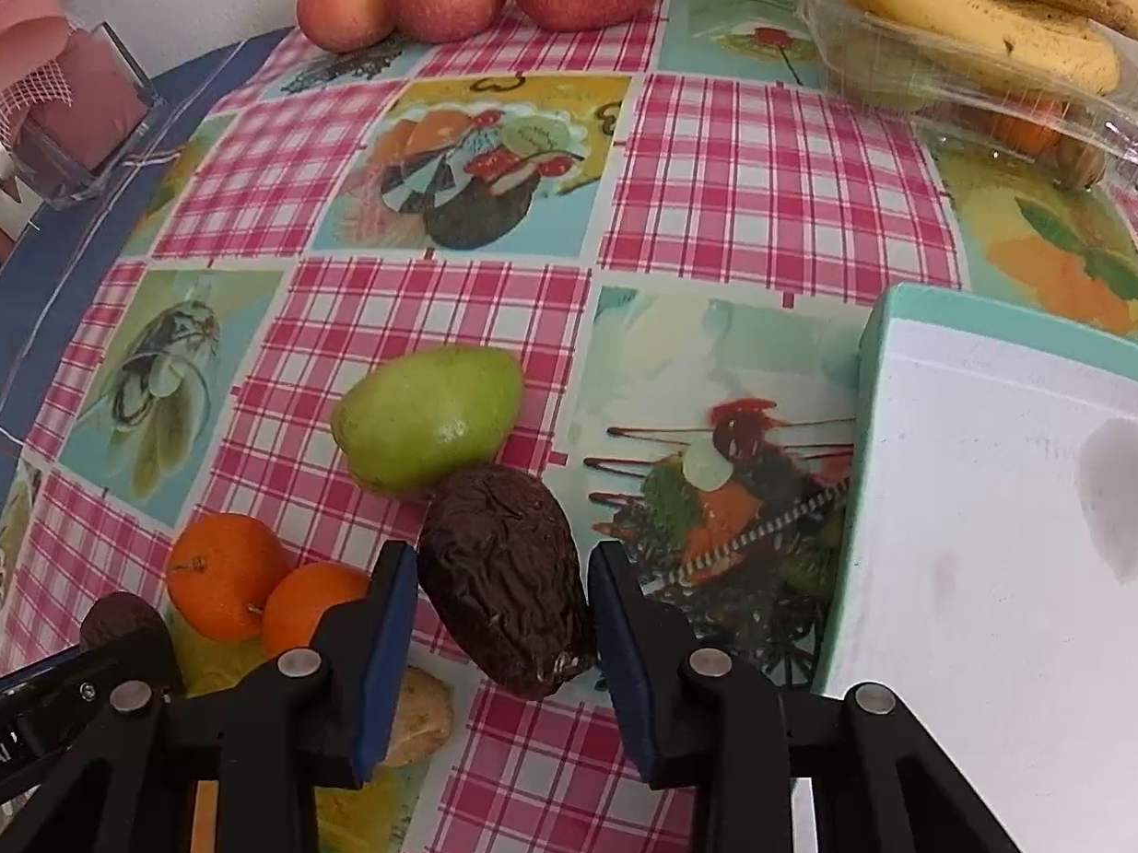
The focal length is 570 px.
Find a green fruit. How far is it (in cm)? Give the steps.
Pixel: (430, 413)
Endpoints: (344, 453), (522, 374)
Span in pixels = √((522 - 344)² + (453 - 374)²) = 195 px
True span ≈ 5.1 cm
Distance from the camera = focal length · true span / span in pixels = 570 · 5.1 / 195 = 14.9 cm
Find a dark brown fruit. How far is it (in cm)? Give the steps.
Pixel: (497, 550)
Endpoints: (442, 618), (573, 542)
Span in pixels = √((573 - 442)² + (618 - 542)²) = 151 px
True span ≈ 3.3 cm
Distance from the camera = focal length · true span / span in pixels = 570 · 3.3 / 151 = 12.5 cm
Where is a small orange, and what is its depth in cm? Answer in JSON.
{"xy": [225, 562], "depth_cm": 13.9}
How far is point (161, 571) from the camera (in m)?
0.179
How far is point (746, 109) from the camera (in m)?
0.190
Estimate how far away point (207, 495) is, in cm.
18.7
